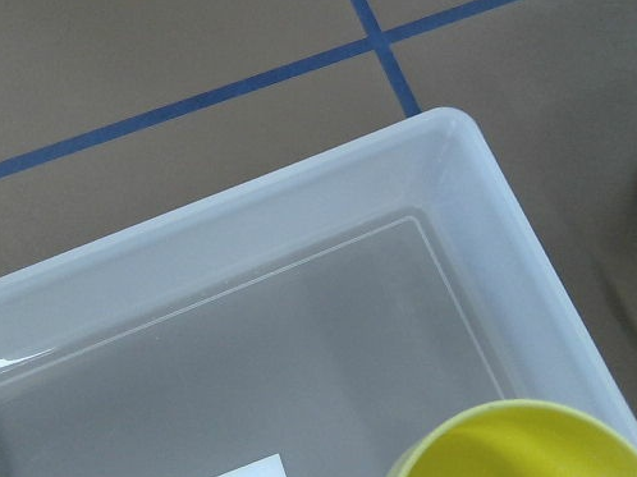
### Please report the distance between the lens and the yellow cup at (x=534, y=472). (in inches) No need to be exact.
9 in

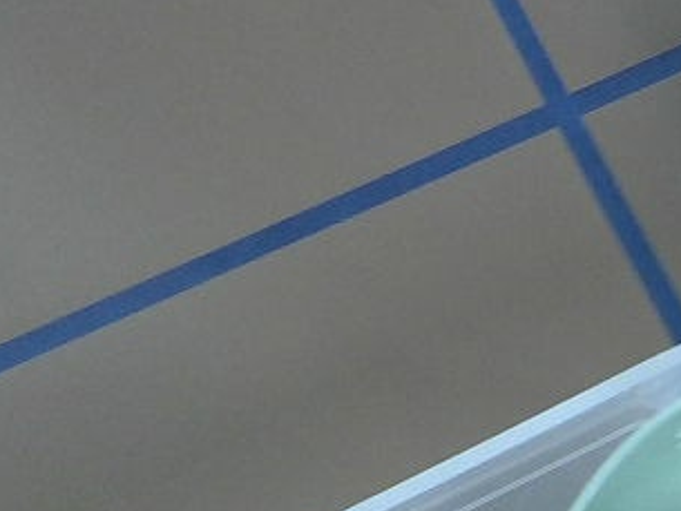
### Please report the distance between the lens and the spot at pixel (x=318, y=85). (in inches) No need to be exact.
16 in

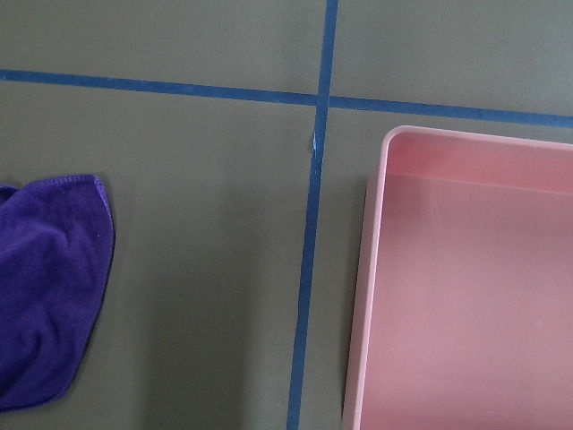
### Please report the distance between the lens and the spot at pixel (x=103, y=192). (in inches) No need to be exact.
14 in

